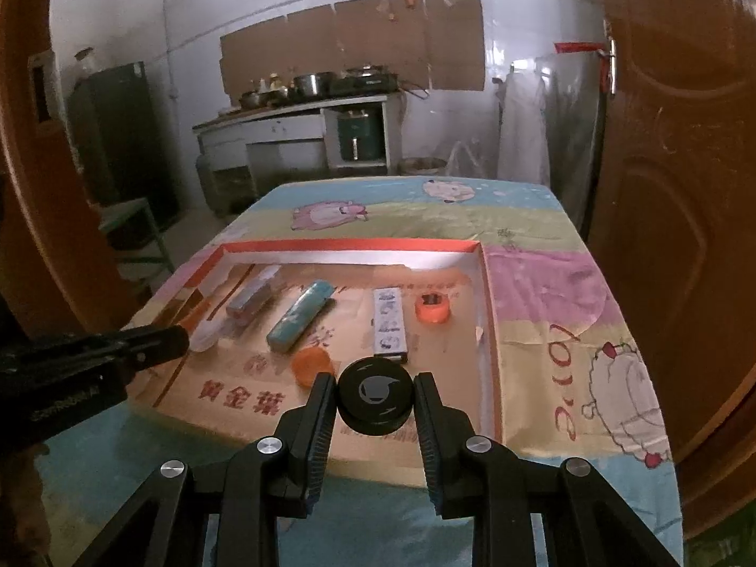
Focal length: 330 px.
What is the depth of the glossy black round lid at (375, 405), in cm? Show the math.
True size ≈ 3.0 cm
Edge pixels: (375, 356), (375, 435)
Apparent size = 435 − 356 = 79 px
Distance = focal length × true size / apparent size = 330 × 3.0 / 79 = 12.5 cm
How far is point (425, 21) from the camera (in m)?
1.447
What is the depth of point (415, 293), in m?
0.306
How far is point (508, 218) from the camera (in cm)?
43.0
